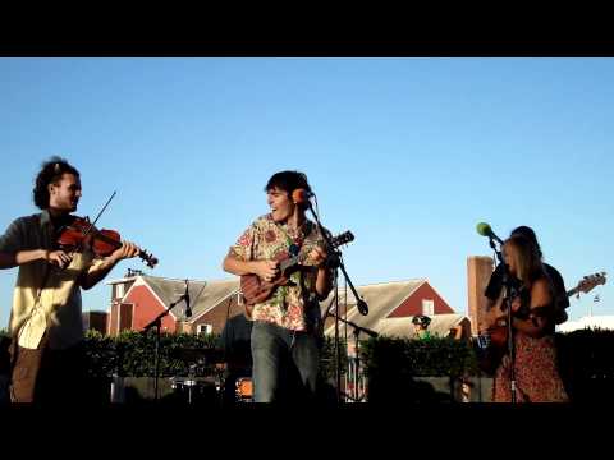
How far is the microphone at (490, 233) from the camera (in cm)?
581.6
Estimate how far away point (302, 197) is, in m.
4.55
